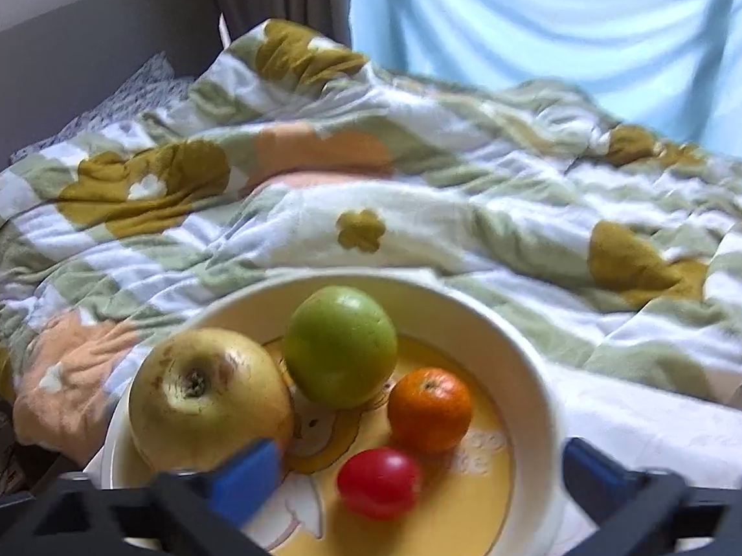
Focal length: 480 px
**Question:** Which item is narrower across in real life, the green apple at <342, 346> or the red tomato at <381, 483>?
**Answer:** red tomato

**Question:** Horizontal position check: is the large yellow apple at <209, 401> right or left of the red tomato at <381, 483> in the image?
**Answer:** left

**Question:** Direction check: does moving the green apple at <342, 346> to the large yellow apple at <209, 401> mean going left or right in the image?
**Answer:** left

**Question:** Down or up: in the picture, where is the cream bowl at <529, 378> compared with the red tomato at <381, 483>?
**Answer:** up

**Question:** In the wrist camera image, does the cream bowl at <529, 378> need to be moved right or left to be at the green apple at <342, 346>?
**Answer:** left

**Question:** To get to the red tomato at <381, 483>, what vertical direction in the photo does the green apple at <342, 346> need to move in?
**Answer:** down

